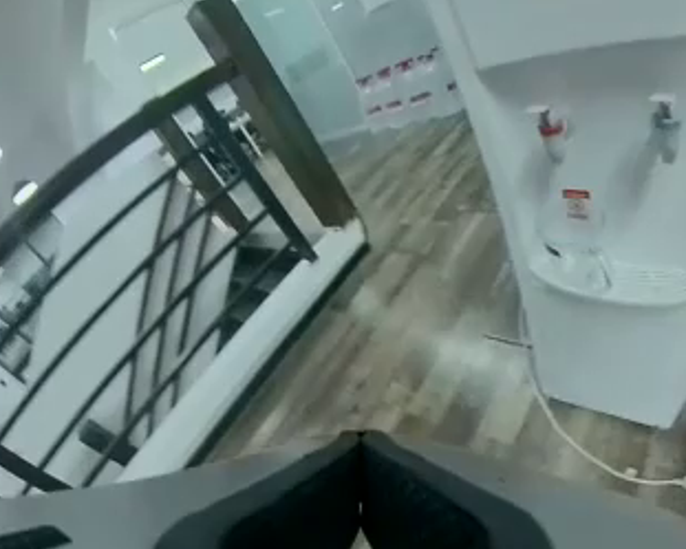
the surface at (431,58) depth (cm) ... 227
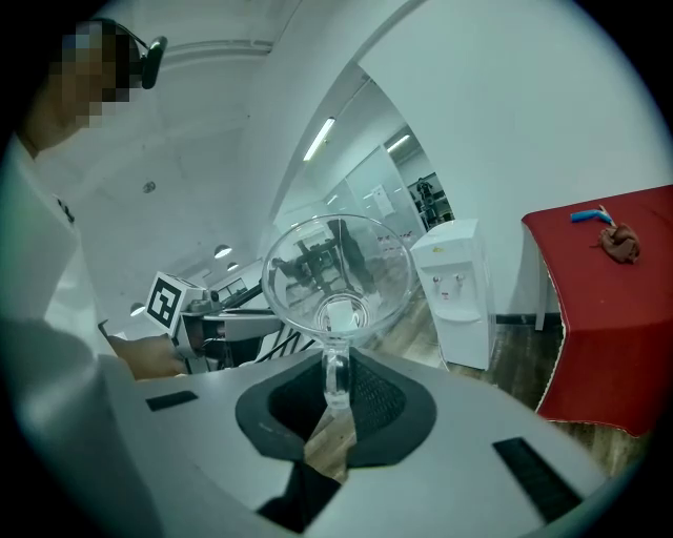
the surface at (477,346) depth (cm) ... 62
